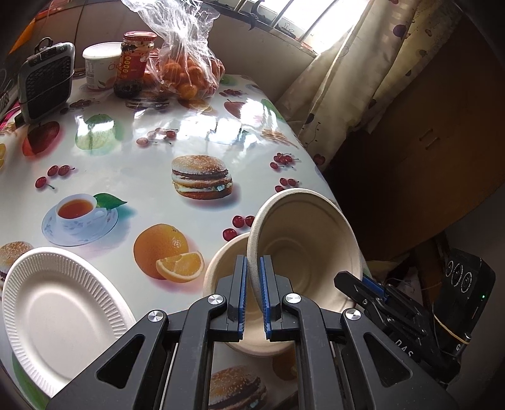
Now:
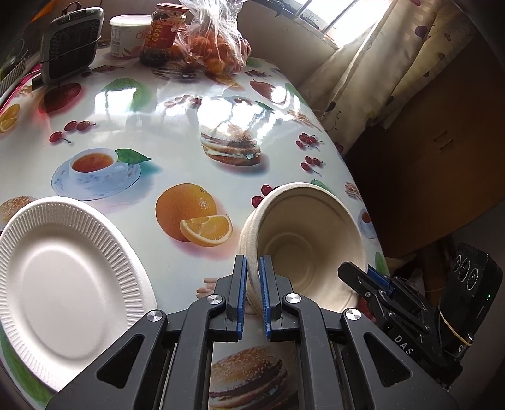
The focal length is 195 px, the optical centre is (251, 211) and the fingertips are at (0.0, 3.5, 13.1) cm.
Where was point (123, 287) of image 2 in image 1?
[112, 322]
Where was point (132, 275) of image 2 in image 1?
[118, 313]
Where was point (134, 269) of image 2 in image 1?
[119, 308]
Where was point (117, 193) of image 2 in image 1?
[99, 238]
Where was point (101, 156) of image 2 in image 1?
[82, 202]
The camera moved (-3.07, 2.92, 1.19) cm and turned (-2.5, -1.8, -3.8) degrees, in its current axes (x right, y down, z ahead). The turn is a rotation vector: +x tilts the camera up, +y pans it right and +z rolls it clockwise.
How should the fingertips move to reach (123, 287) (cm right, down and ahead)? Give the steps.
Match in image 1: (112, 322)
Lens distortion: too large to triangulate
Depth by eye ≈ 11.5 cm
Right of the camera ≈ -9.6 cm
Down from the camera ≈ 5.7 cm
Offset = (right, down, depth) − fingertips = (-9.6, 5.7, 11.5) − (0.0, 3.5, 13.1) = (-9.6, 2.2, -1.6) cm
Would the fingertips close on that exact spot? no
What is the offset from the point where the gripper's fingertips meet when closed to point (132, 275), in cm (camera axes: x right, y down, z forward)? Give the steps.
Match in image 1: (118, 313)
Lens distortion: too large to triangulate
Depth by eye ≈ 11.9 cm
Right of the camera ≈ -8.8 cm
Down from the camera ≈ 4.8 cm
Offset = (right, down, depth) − fingertips = (-8.8, 4.8, 11.9) − (0.0, 3.5, 13.1) = (-8.8, 1.3, -1.2) cm
Would the fingertips close on that exact spot? no
